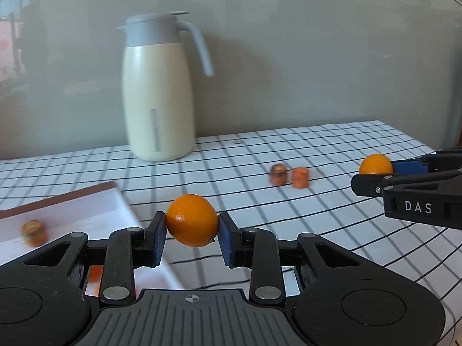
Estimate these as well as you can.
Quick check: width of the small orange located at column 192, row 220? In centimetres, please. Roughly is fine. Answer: Best guess: 3 cm.
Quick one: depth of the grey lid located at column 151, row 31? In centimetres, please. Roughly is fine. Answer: 41 cm from the camera.
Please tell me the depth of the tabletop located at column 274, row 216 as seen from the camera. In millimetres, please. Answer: Close to 326 mm.
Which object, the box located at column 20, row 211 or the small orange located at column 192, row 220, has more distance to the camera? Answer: The box sits farther back.
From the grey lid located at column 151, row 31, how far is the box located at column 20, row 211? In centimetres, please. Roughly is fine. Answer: Roughly 35 cm.
